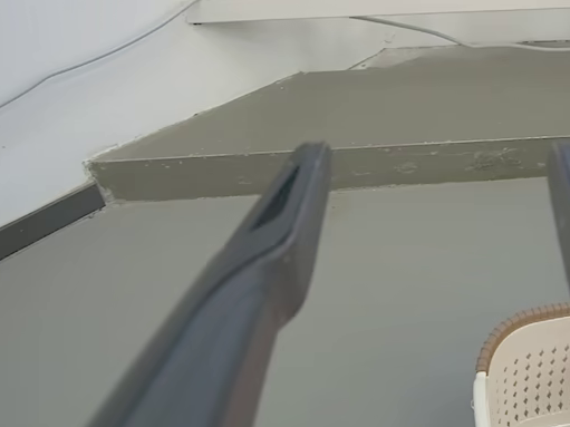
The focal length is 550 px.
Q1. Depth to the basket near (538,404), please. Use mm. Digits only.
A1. 518

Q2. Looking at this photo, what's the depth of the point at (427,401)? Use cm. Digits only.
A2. 57.4

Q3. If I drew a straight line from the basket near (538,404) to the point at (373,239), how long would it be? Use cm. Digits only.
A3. 30.5

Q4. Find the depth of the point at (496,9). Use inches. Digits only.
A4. 29.2

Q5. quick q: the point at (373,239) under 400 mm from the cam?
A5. No.

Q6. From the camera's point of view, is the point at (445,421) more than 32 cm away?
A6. Yes.

